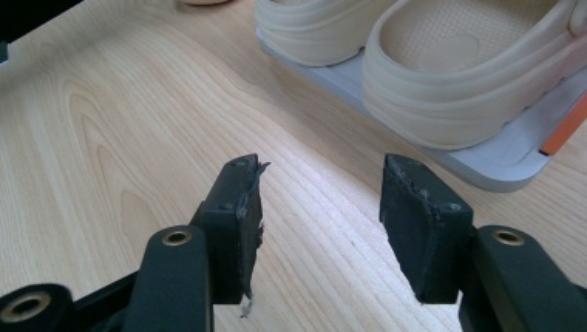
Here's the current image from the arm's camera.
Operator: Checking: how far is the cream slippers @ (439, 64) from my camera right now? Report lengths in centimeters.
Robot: 19
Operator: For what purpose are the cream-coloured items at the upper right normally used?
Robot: Wearing on the feet
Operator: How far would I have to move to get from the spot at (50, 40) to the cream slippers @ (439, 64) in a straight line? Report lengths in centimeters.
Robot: 43
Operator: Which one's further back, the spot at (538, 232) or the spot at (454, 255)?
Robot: spot at (538, 232)
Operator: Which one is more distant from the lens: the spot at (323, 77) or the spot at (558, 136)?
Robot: spot at (323, 77)
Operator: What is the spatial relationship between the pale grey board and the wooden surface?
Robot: The pale grey board is on top of the wooden surface.
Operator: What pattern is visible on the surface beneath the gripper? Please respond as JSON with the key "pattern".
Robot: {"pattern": "wood grain"}
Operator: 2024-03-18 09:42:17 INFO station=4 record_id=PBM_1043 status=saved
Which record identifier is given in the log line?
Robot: PBM_1043
